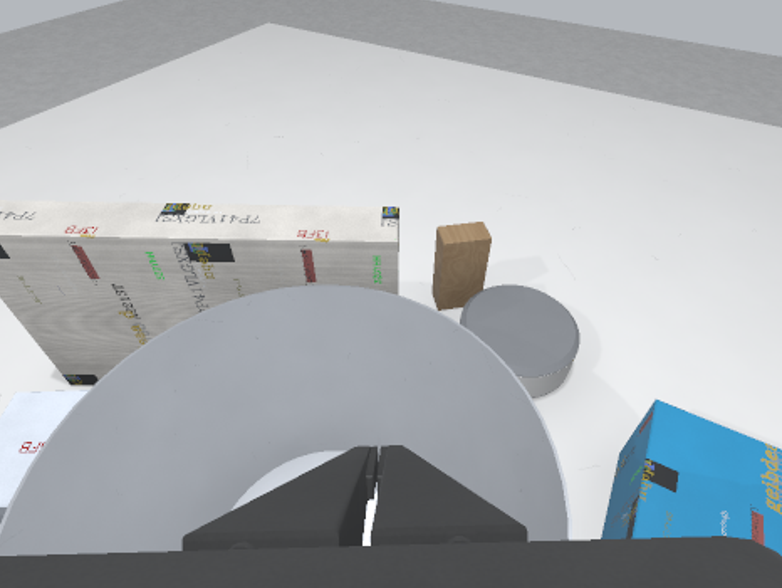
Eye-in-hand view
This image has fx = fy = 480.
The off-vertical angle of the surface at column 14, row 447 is 90°.
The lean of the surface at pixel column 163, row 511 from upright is 22°.
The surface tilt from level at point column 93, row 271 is 90°.
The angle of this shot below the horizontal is 46°.
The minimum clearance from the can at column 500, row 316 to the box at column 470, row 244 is 1.0 centimetres.
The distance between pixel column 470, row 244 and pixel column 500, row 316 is 5.7 centimetres.
